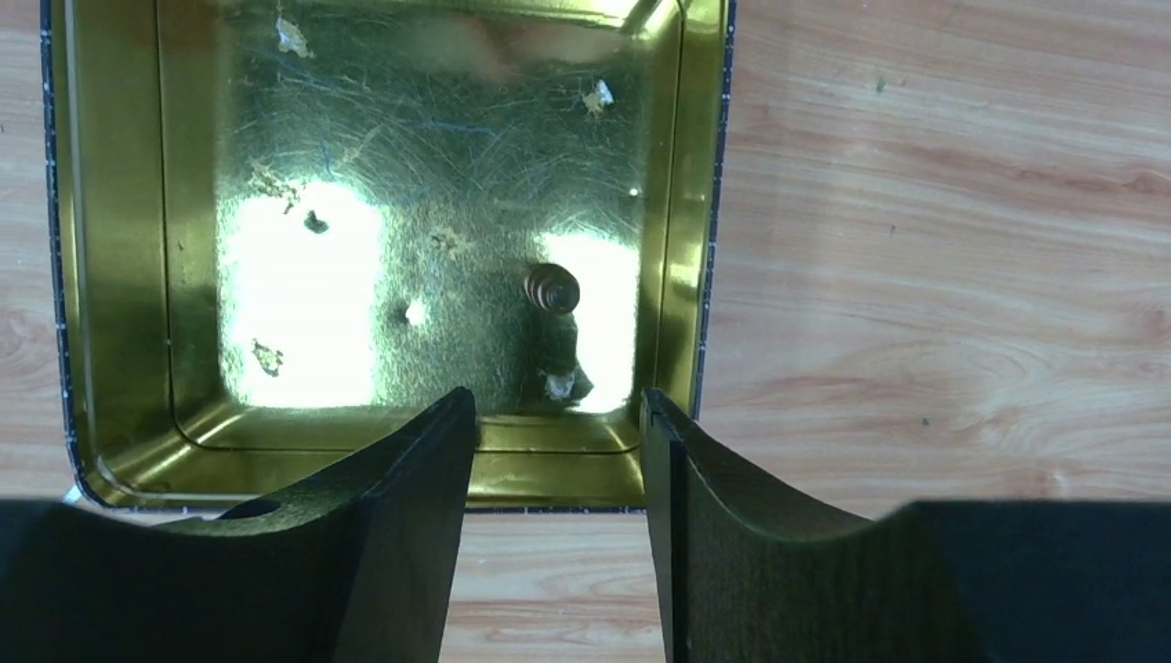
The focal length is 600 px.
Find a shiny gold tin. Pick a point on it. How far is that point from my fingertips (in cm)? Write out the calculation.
Where the fingertips would meet: pixel (556, 406), depth ≈ 14.9 cm
Shiny gold tin: pixel (384, 185), depth ≈ 20.3 cm
Forward = object depth − fingertip depth = 20.3 − 14.9 = 5.4 cm
Right of the fingertips ≈ -6.1 cm
Down from the fingertips ≈ -6.8 cm
Total distance = √(forward² + right² + down²) = √(5.4² + (-6.1)² + (-6.8)²) = 10.6 cm
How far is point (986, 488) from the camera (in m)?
0.255
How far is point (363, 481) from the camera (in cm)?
8.7
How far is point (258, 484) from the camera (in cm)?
18.7
